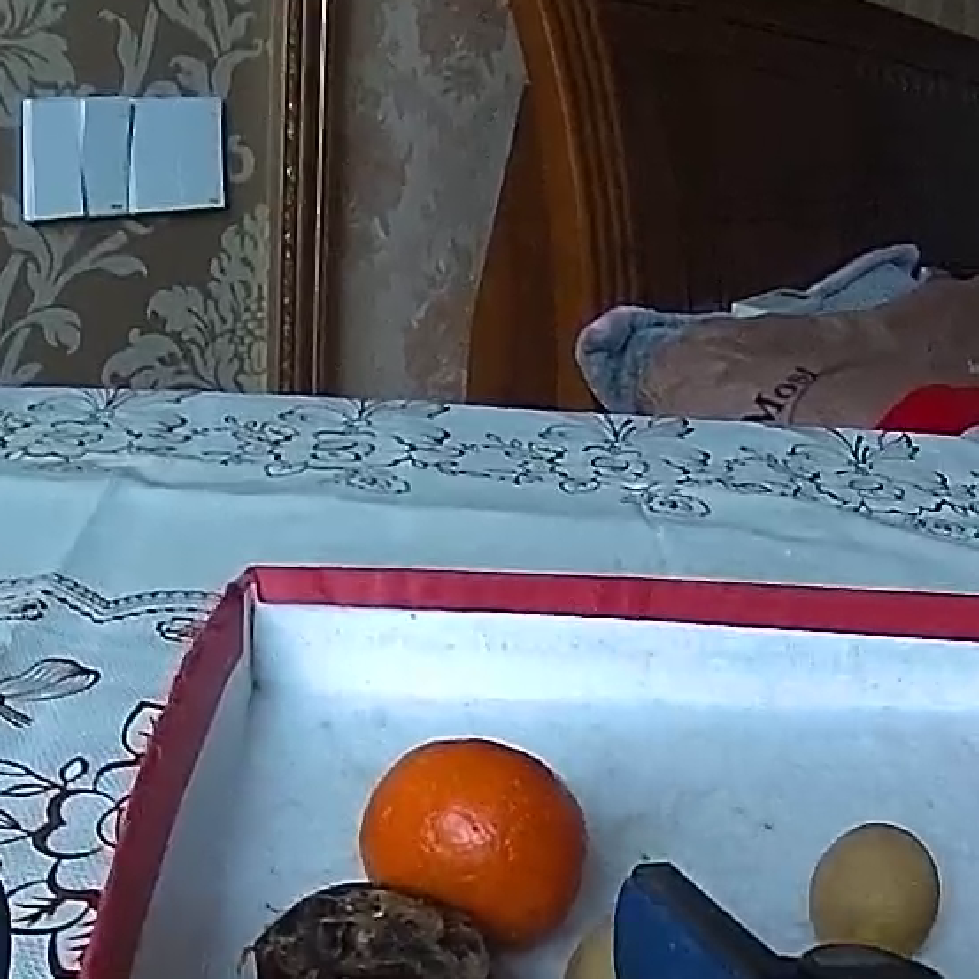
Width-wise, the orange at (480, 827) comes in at 4.2 cm.
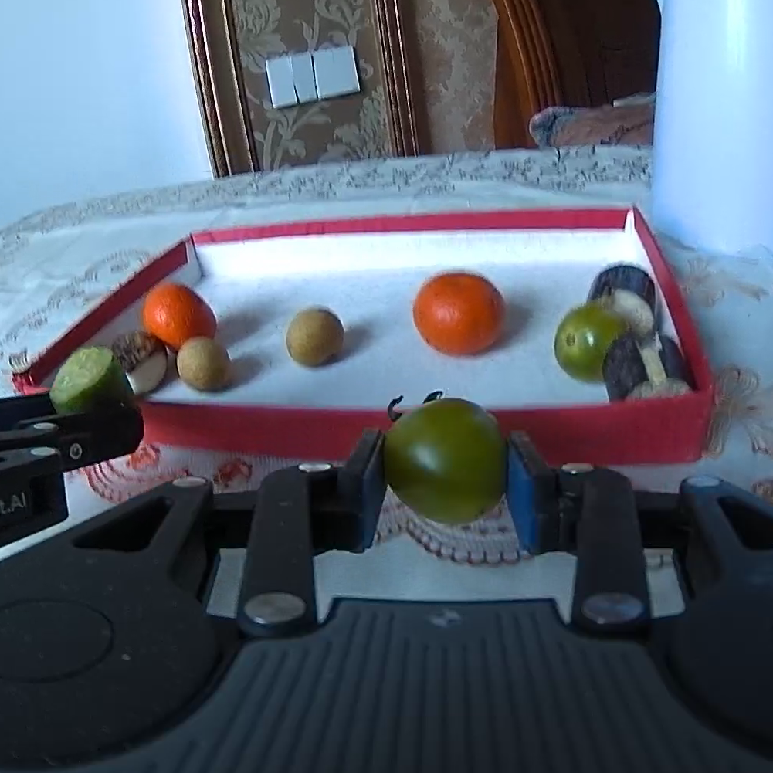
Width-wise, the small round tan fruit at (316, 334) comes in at 2.9 cm.
